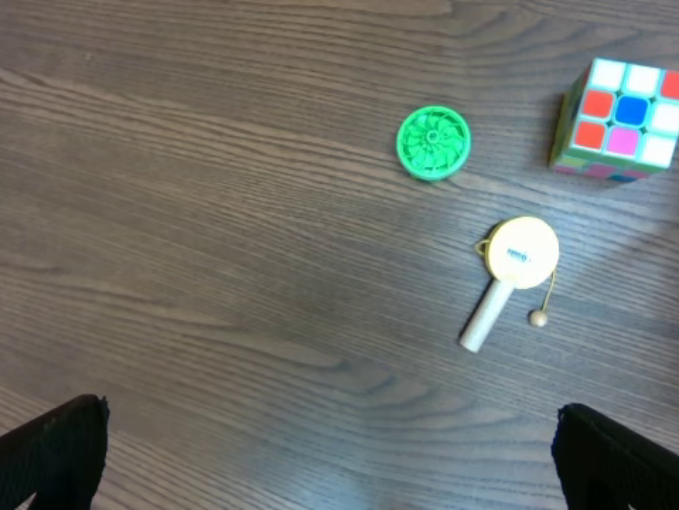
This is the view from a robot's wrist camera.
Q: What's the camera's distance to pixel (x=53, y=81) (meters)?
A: 0.413 meters
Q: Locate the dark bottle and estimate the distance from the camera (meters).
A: I'd need a view that shows the dark bottle, and this one doesn't.
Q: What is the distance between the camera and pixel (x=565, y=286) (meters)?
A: 0.326 meters
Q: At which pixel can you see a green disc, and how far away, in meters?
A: (x=433, y=142), 0.324 meters
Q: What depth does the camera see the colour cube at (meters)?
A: 0.269 meters
